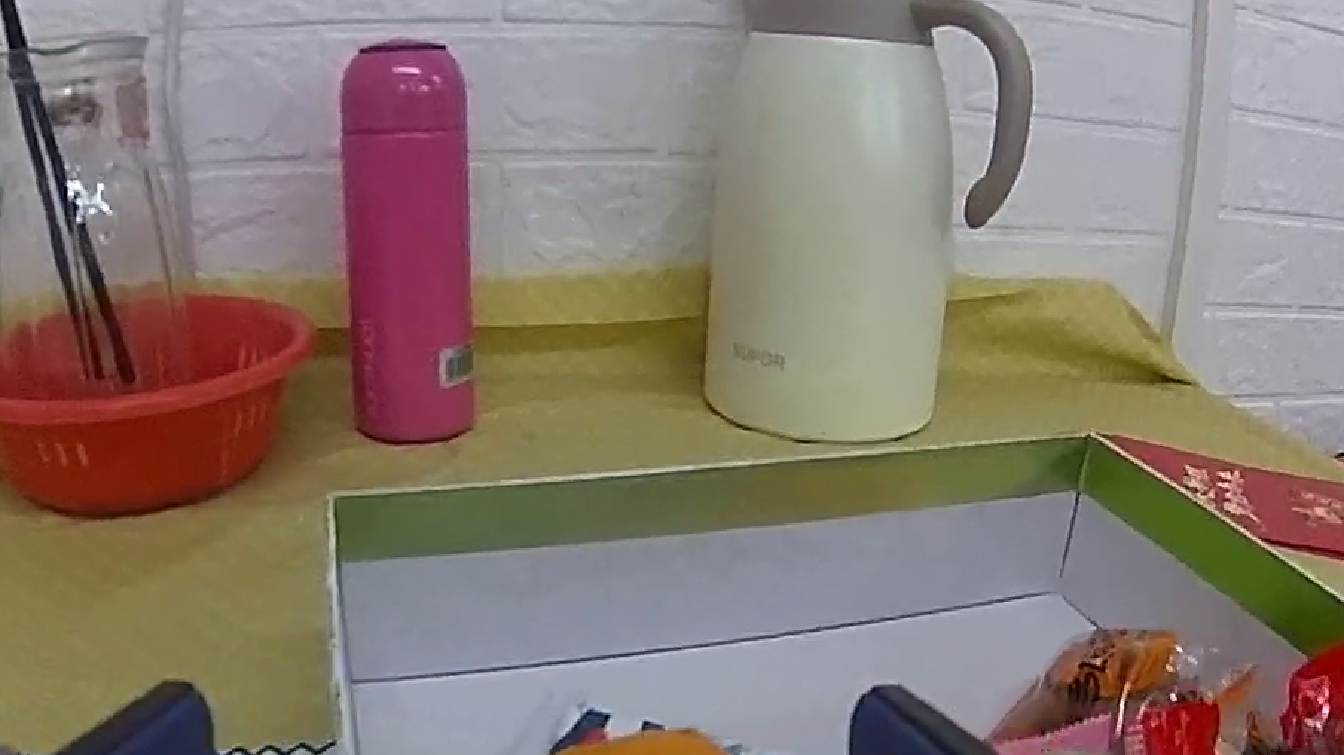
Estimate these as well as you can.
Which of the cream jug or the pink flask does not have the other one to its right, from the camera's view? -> The cream jug.
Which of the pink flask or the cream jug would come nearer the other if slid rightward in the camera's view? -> The pink flask.
